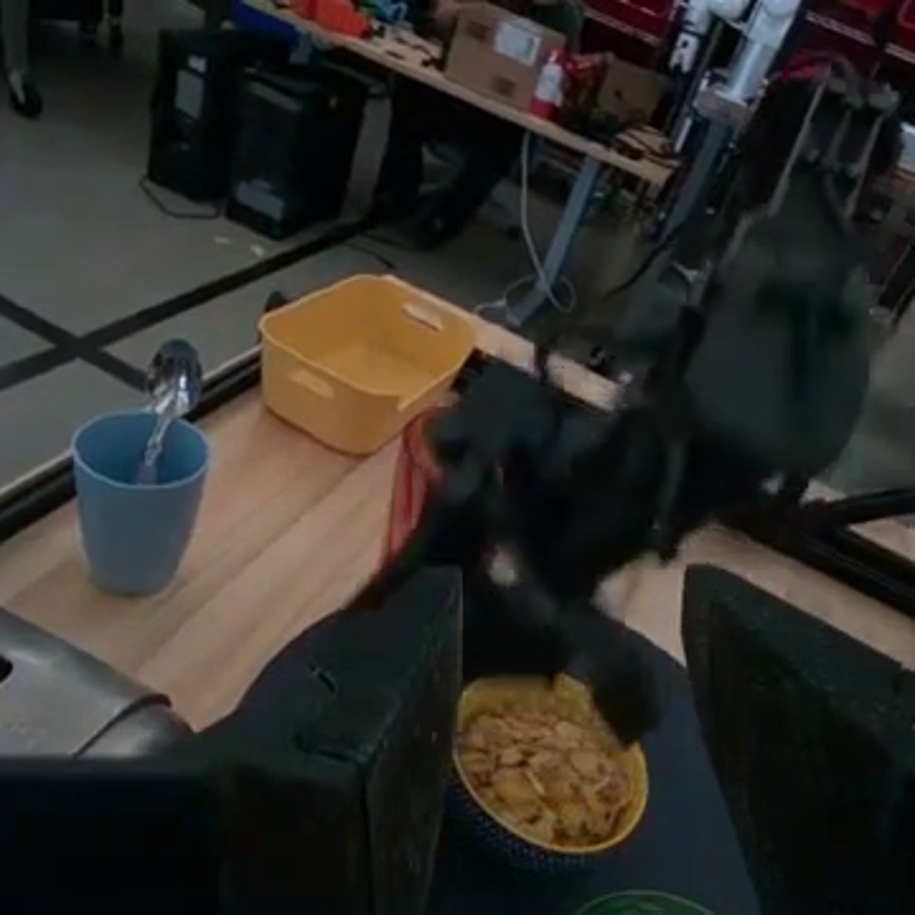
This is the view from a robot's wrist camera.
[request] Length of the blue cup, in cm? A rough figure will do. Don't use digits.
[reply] twelve centimetres
